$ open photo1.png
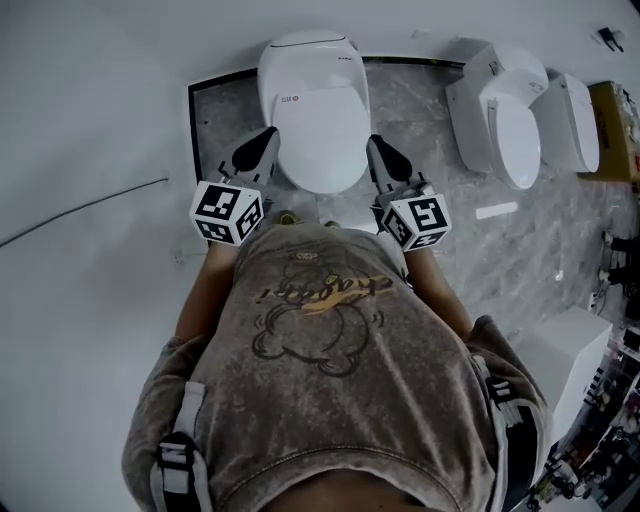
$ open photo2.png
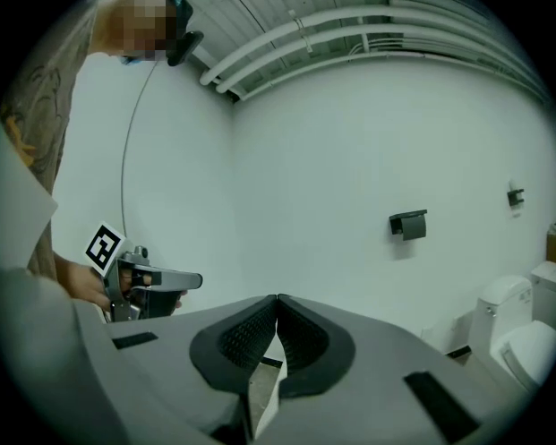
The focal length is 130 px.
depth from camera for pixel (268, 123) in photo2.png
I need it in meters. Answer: 1.021 m
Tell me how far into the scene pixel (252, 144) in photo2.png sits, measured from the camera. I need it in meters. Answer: 1.074 m
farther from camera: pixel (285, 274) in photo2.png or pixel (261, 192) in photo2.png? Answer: pixel (261, 192) in photo2.png
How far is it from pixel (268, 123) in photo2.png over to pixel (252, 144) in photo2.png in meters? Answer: 0.238 m
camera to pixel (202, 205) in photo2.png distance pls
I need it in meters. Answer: 0.830 m
